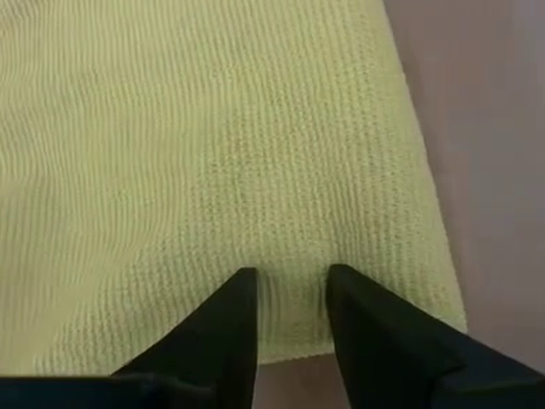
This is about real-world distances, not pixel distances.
Tell me the distance between the spot at 478,9 and the spot at 467,249.
2.3 in.
What's the as-the-crow-flies distance from the spot at 94,287 to the spot at 298,172?
2.5 in.
At what distance from the camera does the spot at 398,245 appear?
4.1 in.
Depth estimate for the spot at 94,287, please.
4.8 in.
How far do you reckon the spot at 398,245 is from the spot at 436,208?
0.5 in.
